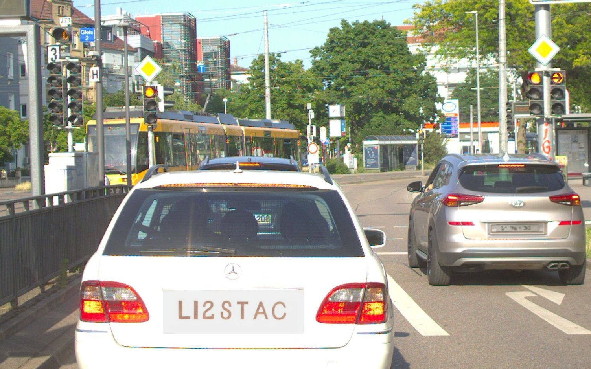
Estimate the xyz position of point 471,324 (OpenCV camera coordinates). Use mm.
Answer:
(1692, 1338, 12921)

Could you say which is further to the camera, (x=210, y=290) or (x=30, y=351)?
(x=30, y=351)

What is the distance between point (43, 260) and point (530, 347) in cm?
467

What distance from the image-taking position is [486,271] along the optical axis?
1639 cm

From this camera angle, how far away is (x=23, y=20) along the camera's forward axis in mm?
13920

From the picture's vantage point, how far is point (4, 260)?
36.2 feet

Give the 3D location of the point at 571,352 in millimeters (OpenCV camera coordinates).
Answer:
(2244, 1363, 10972)

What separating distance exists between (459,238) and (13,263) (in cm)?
617

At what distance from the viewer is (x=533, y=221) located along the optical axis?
15825 millimetres

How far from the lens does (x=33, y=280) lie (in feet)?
40.1

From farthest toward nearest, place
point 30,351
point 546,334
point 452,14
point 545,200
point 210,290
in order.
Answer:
point 452,14 > point 545,200 > point 546,334 > point 30,351 > point 210,290

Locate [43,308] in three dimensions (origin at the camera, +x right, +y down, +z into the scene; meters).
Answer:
(-2.27, 1.11, 12.13)

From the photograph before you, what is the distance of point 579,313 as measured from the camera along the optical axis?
13796 millimetres

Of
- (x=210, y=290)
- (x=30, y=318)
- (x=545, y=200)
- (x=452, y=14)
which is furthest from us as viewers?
(x=452, y=14)

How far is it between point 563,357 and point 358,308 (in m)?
4.29

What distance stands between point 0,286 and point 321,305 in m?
4.80

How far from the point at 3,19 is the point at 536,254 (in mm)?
6619

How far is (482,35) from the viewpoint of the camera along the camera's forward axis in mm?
74238

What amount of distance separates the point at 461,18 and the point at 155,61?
164 ft

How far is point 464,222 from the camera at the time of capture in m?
16.0

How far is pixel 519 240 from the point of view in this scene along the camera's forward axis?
51.7ft

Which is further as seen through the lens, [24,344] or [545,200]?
[545,200]

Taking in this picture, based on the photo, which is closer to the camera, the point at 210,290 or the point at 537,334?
the point at 210,290
